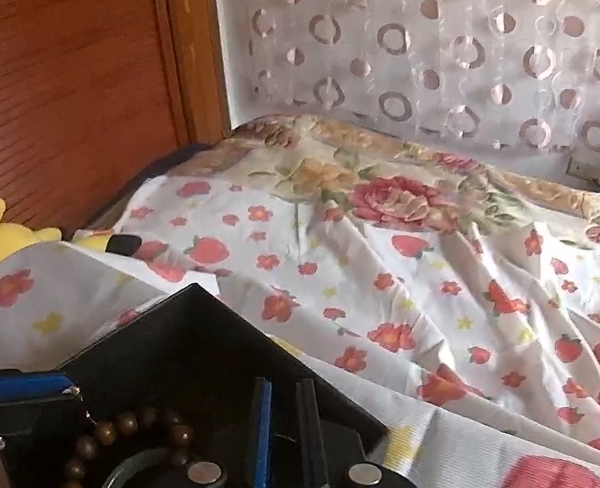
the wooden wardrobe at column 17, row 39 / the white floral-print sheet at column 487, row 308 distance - 105 centimeters.
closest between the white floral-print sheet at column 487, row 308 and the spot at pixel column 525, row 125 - The white floral-print sheet at column 487, row 308.
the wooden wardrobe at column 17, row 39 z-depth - 65 centimeters.
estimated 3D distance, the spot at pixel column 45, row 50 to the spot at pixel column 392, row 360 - 92 centimeters.
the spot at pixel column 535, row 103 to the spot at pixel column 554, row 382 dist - 149 centimeters.
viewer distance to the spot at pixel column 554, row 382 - 43 centimeters.
